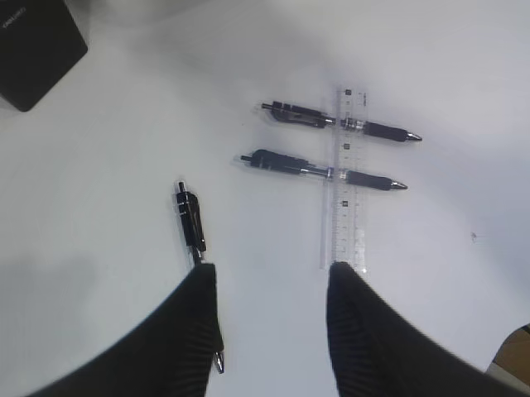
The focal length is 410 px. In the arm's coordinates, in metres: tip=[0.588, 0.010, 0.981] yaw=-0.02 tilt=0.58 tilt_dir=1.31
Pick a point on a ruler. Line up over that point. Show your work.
Ruler: at (349, 198)
Spot straight below the gripper: (228, 273)
Gap right in the image ≈ 0.101 m
Gap up in the image ≈ 0.063 m
Image right, in the arm's axes = (cos(yaw), sin(yaw)) = (cos(-0.02), sin(-0.02)) = (1.000, -0.020)
Image up, in the arm's axes = (-sin(yaw), cos(yaw)) = (0.020, 1.000)
Move = gap right * image right + gap up * image up = 0.101 * (1.000, -0.020) + 0.063 * (0.020, 1.000) = (0.102, 0.061) m
New position = tip + move = (0.588, 0.010) + (0.102, 0.061) = (0.690, 0.071) m
Length of the move = sqrt(0.102^2 + 0.061^2) = 0.119 m
Lined up already (within 0.02 m)? 0.119 >= 0.02, so no
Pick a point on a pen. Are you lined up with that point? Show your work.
Pen: at (263, 159)
Spot straight below the gripper: (228, 273)
Gap right in the image ≈ 0.026 m
Gap up in the image ≈ 0.093 m
Image right, in the arm's axes = (cos(yaw), sin(yaw)) = (cos(-0.02), sin(-0.02)) = (1.000, -0.020)
Image up, in the arm's axes = (-sin(yaw), cos(yaw)) = (0.020, 1.000)
Move = gap right * image right + gap up * image up = 0.026 * (1.000, -0.020) + 0.093 * (0.020, 1.000) = (0.028, 0.092) m
New position = tip + move = (0.588, 0.010) + (0.028, 0.092) = (0.616, 0.102) m
Length of the move = sqrt(0.028^2 + 0.092^2) = 0.096 m
Lined up (within 0.02 m)? 0.096 >= 0.02, so no
